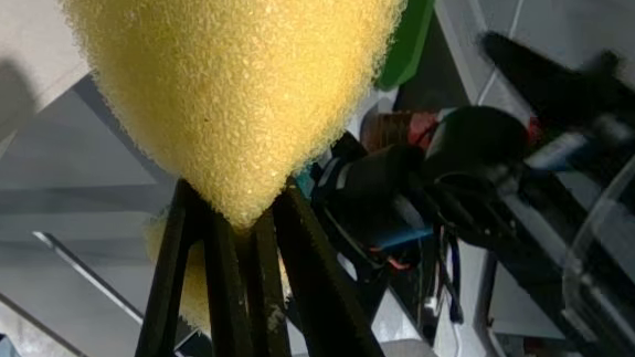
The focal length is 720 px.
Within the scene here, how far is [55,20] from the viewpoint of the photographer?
18.88 inches

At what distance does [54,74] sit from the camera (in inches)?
18.73

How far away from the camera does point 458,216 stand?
2.000 ft

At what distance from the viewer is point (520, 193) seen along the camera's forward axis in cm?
54.8

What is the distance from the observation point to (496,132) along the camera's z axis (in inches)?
23.48

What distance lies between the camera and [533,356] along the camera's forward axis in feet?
4.477

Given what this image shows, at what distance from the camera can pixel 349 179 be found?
0.693 metres
